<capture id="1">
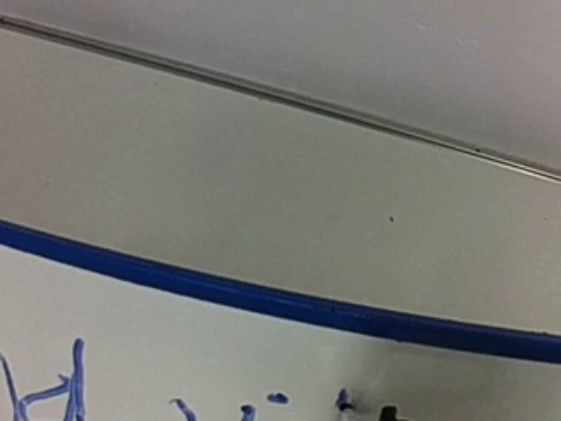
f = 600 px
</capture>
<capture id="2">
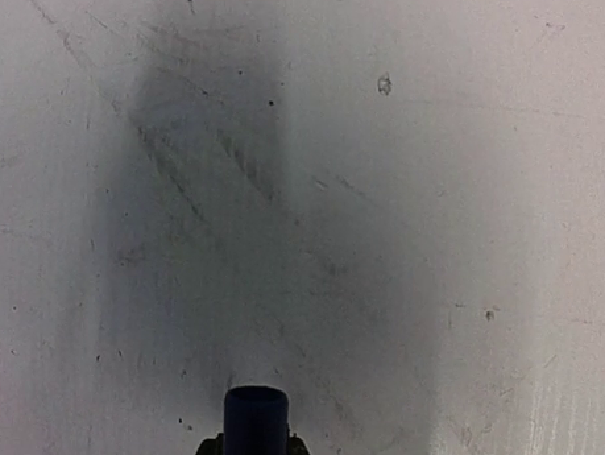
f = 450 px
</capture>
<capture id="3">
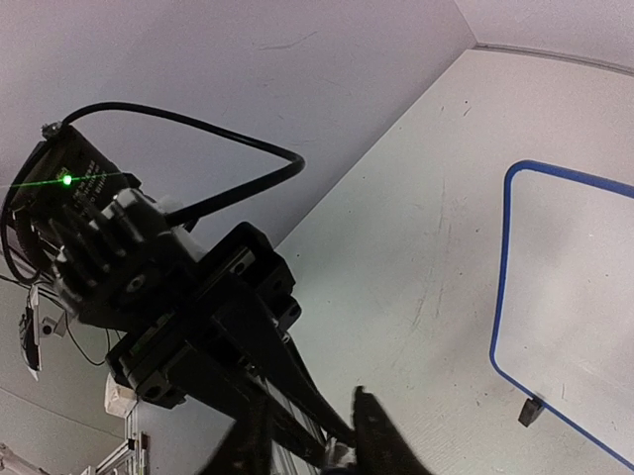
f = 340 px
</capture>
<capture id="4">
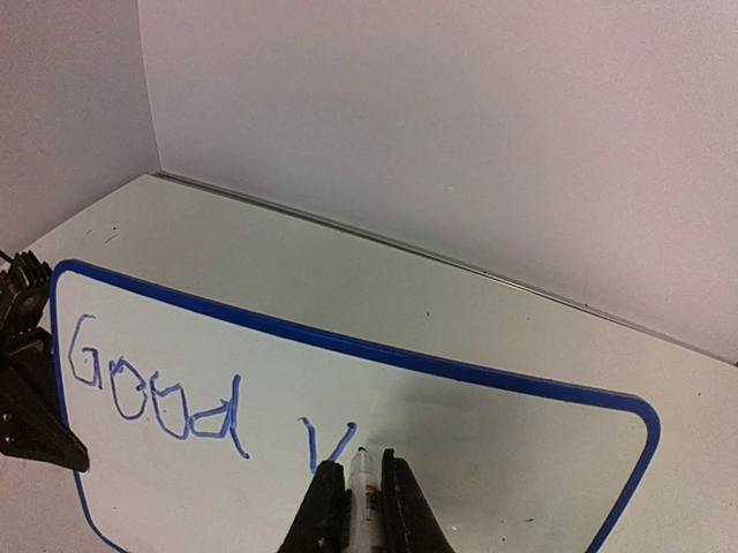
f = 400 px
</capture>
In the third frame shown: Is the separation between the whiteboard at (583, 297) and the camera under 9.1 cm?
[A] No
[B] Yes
[A] No
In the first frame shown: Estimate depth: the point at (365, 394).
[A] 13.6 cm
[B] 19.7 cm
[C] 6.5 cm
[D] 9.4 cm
[A] 13.6 cm
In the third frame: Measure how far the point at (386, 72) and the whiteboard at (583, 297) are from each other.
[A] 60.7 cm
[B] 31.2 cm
[A] 60.7 cm
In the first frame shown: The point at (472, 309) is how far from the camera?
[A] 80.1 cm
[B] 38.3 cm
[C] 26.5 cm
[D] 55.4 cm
[B] 38.3 cm
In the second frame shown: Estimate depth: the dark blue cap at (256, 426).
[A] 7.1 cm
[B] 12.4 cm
[A] 7.1 cm
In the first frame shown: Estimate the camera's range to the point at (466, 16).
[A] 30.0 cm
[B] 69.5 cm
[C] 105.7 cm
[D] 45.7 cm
[D] 45.7 cm
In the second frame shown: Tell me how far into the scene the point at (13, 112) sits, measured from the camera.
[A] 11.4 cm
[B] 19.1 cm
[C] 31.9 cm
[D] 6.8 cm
[A] 11.4 cm
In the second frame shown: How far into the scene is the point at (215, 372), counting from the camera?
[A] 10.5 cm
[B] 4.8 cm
[A] 10.5 cm
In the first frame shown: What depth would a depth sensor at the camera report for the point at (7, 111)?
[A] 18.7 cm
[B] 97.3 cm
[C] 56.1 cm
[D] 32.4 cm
[C] 56.1 cm
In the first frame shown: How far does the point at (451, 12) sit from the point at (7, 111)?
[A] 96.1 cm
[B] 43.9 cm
[B] 43.9 cm
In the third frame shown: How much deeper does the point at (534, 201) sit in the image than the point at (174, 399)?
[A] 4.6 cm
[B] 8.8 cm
[A] 4.6 cm
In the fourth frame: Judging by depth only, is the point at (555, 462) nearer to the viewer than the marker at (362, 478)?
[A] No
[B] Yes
[A] No
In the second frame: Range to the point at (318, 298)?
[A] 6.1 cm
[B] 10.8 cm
[B] 10.8 cm
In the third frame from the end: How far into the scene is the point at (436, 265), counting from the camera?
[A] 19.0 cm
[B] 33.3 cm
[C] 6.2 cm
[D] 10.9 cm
[D] 10.9 cm
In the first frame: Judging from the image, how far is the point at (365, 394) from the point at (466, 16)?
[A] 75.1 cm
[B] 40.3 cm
[B] 40.3 cm
